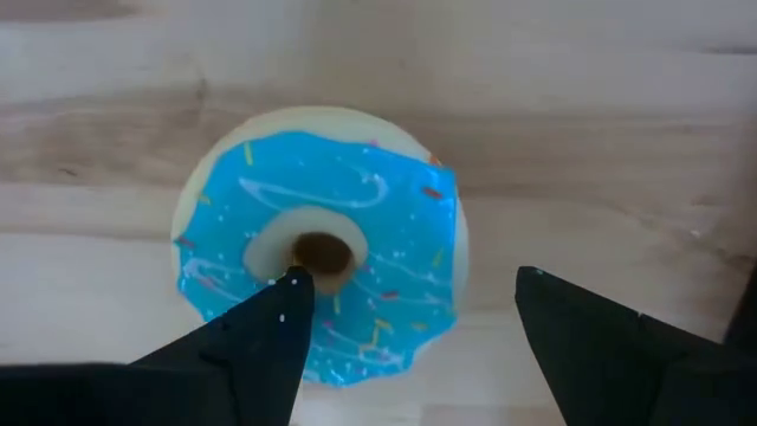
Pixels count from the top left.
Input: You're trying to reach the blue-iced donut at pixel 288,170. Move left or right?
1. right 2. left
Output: 2. left
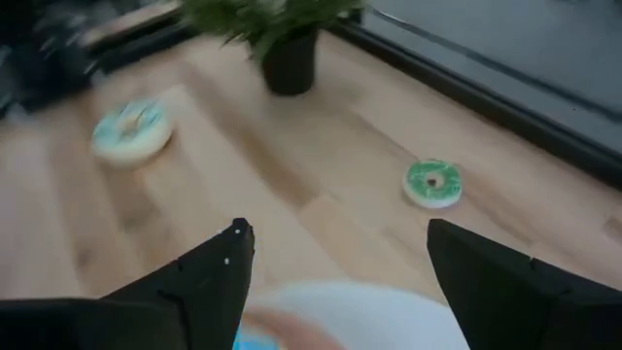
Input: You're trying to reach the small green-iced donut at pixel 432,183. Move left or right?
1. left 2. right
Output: 2. right
